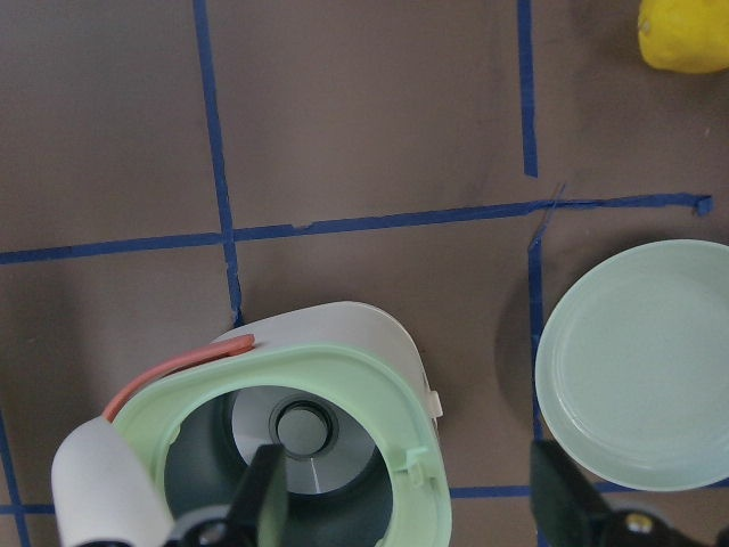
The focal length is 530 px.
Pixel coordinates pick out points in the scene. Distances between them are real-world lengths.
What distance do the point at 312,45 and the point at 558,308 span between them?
274 mm

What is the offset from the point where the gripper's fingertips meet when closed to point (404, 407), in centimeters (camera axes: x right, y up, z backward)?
(0.6, -1.1, -11.2)

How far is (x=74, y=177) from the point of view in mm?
435

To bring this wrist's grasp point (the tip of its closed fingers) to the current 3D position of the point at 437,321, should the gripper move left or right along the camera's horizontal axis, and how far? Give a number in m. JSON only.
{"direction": "right", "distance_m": 0.044}

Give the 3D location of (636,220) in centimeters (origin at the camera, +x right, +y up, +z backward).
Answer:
(20.3, 3.8, -40.4)

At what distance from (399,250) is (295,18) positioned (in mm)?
194

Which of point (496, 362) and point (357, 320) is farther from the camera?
point (496, 362)

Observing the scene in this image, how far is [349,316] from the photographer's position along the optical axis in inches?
14.32

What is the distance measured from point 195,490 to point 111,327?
17.9 centimetres

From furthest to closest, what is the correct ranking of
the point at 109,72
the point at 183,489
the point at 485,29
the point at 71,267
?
1. the point at 71,267
2. the point at 109,72
3. the point at 485,29
4. the point at 183,489

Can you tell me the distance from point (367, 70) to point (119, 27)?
0.198 meters

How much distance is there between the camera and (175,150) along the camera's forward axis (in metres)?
0.424

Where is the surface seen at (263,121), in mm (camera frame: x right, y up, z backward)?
(-85, 117, -415)

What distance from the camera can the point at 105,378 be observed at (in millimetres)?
467

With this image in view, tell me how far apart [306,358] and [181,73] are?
10.64 inches

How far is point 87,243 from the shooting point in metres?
0.445

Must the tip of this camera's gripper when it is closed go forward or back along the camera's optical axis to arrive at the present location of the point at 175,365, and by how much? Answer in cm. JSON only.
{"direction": "forward", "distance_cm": 14.2}

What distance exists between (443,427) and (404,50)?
30.5cm

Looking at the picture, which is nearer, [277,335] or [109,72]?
[277,335]

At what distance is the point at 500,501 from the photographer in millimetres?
452

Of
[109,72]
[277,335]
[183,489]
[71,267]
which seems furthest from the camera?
[71,267]

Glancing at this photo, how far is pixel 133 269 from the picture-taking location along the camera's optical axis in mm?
446

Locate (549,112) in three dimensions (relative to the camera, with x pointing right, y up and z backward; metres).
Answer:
(0.134, 0.119, -0.395)

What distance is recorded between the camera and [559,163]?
40.1 cm

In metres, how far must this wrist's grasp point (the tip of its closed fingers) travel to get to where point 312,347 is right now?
0.123

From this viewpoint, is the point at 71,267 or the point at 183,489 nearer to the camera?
the point at 183,489

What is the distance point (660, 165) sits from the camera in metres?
0.395
